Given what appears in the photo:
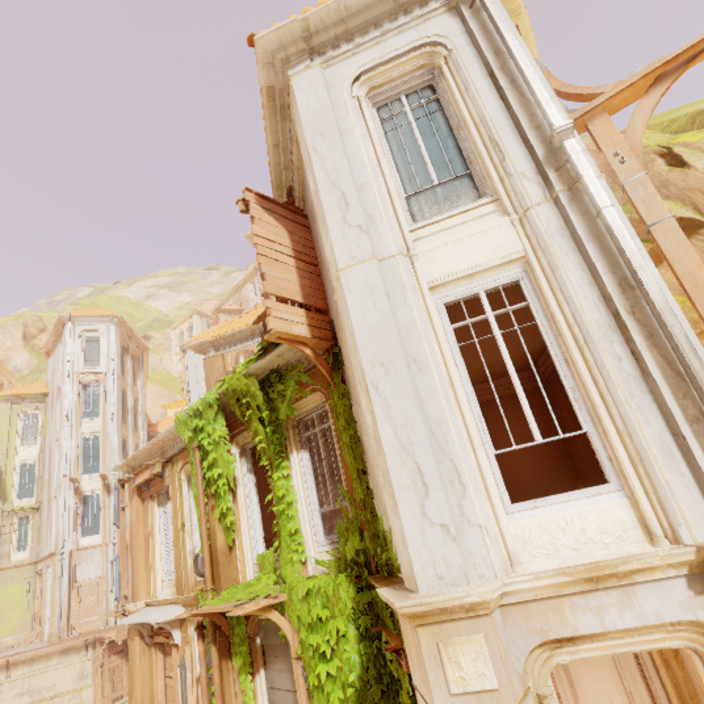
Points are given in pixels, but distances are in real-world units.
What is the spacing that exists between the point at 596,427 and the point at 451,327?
6.27ft

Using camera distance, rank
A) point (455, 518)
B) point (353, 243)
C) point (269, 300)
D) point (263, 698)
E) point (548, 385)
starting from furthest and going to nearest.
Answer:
point (548, 385), point (263, 698), point (269, 300), point (353, 243), point (455, 518)

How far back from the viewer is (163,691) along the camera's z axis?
11.3m

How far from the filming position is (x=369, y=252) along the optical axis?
5.56 m

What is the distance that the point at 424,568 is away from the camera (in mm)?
4167

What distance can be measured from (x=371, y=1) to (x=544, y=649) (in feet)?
29.2

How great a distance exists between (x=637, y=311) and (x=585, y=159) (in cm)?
184

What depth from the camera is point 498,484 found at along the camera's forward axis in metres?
4.59

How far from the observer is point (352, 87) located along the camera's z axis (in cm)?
688

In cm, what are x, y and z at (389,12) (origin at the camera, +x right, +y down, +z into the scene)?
(57, -538, 692)

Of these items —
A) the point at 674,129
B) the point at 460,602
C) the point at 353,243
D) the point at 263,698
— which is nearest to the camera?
the point at 460,602

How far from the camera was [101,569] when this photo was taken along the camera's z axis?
24210mm

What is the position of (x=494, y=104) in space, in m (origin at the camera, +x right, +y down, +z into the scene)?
(1.92, -3.36, 5.96)

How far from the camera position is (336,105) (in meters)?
6.74

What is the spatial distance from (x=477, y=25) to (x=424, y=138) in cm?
163

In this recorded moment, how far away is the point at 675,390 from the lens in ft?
13.7

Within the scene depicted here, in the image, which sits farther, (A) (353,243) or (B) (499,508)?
(A) (353,243)

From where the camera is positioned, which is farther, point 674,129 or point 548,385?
point 674,129

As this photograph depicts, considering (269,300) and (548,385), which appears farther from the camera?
(548,385)

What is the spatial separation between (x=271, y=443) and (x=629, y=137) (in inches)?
308

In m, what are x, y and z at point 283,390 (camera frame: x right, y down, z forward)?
(-1.52, 0.85, 9.00)

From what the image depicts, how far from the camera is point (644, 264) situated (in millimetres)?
4411

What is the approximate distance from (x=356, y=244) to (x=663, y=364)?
11.9 ft
